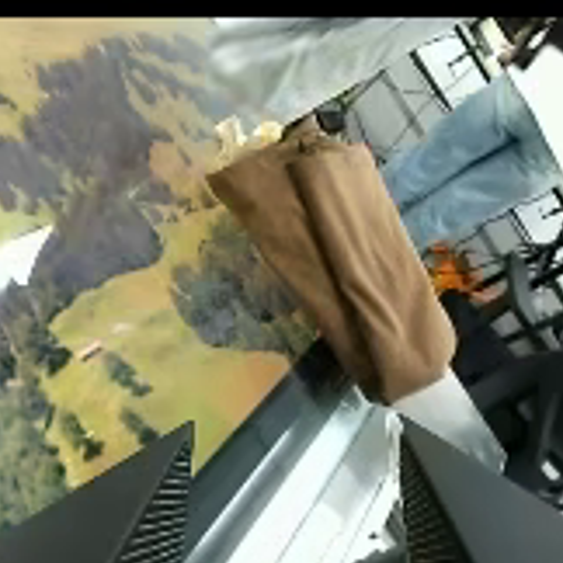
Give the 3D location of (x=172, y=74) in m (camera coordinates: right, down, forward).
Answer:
(-0.127, -0.241, 0.986)

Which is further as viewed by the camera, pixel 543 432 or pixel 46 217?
pixel 543 432

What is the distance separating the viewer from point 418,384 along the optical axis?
957mm

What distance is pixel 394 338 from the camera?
0.946 meters

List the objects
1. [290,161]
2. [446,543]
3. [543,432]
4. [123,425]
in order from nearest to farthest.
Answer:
[446,543], [123,425], [290,161], [543,432]

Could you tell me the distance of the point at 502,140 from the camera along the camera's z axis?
2.262 metres

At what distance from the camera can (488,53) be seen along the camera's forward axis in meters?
2.510

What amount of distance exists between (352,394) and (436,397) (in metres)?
0.226

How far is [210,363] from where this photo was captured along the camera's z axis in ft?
2.616

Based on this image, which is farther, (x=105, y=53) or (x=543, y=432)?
(x=543, y=432)

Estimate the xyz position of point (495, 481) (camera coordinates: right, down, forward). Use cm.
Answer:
(3.6, 3.4, 13.9)

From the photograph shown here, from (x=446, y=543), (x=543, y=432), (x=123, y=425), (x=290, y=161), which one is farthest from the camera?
(x=543, y=432)

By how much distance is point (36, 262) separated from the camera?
26.77 inches

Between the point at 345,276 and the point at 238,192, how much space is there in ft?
0.496

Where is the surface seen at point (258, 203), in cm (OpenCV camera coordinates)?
(-2.4, -8.5, 91.3)

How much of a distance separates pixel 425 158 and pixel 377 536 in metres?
1.677

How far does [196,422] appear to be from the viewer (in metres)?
0.744

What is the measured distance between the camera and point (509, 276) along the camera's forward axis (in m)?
2.056

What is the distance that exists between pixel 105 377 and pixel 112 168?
23.1 centimetres

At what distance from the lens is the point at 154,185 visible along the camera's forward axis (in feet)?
2.809

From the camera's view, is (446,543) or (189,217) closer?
(446,543)

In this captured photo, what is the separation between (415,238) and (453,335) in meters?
1.381

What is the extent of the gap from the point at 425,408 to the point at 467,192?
4.357ft
